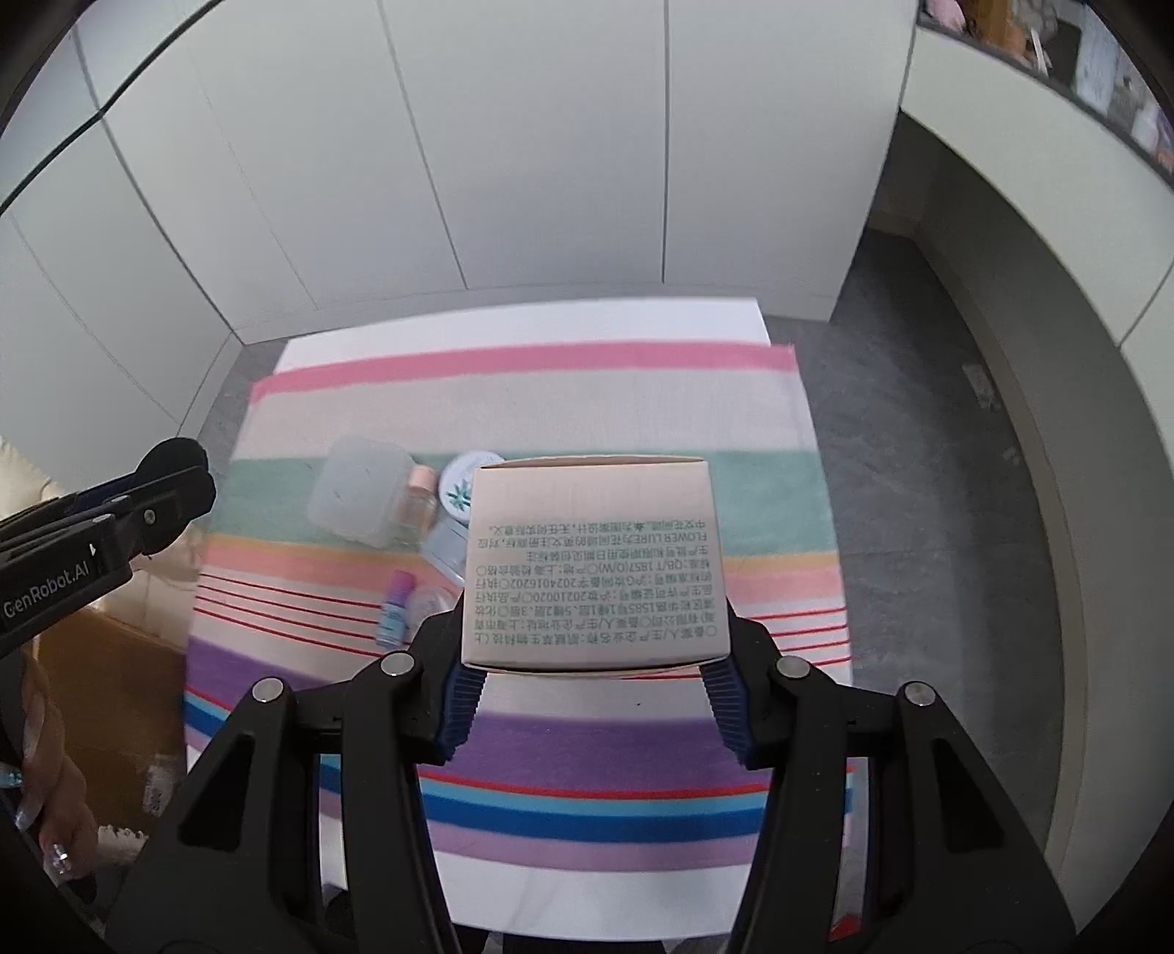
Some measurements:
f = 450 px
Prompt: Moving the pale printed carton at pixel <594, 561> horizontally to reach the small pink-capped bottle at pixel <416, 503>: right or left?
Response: left

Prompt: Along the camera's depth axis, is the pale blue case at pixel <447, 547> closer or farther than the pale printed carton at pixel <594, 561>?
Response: farther

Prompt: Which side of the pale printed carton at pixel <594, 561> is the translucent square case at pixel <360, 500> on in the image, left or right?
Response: left

